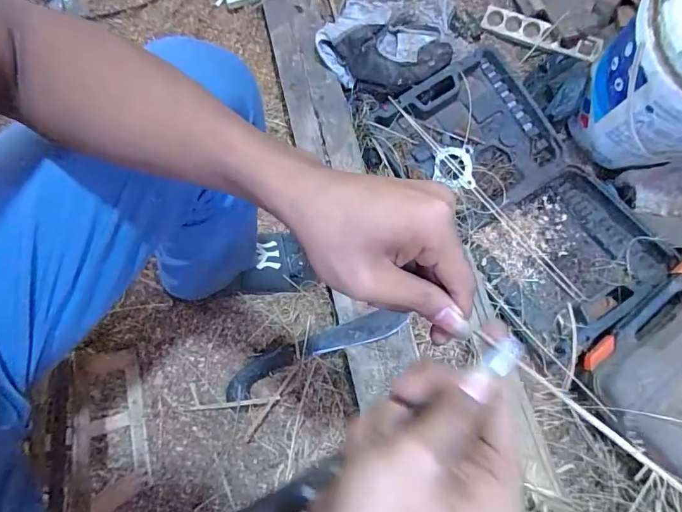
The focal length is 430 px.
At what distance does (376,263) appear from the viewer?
0.233 meters

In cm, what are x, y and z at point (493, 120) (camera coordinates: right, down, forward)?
(32.2, -28.5, 89.4)

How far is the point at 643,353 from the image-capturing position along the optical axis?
2.049 ft

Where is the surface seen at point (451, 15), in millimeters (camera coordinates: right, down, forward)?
(256, -554, 982)

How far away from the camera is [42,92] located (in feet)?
0.927

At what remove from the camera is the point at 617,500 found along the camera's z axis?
2.277 feet

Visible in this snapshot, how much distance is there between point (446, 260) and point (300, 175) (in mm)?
98

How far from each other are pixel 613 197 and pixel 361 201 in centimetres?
78.8

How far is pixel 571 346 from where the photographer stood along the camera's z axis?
0.716 meters

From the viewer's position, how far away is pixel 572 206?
2.755ft

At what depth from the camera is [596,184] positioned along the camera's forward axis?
841 mm

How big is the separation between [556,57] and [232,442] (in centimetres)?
105.5

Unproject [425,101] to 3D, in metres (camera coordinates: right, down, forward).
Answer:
(0.171, -0.310, 0.857)

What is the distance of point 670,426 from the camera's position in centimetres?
60.3

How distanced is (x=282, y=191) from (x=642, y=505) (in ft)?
2.642

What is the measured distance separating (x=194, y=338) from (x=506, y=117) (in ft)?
2.475

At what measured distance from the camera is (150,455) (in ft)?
2.350

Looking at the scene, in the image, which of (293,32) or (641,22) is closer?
(641,22)

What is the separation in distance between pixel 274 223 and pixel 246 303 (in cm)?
17.1

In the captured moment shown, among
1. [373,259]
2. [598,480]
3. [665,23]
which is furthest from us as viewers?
[598,480]

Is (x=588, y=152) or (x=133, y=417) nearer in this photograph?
(x=133, y=417)

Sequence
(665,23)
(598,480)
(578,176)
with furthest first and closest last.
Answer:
1. (578,176)
2. (598,480)
3. (665,23)

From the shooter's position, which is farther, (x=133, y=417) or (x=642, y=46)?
(x=133, y=417)
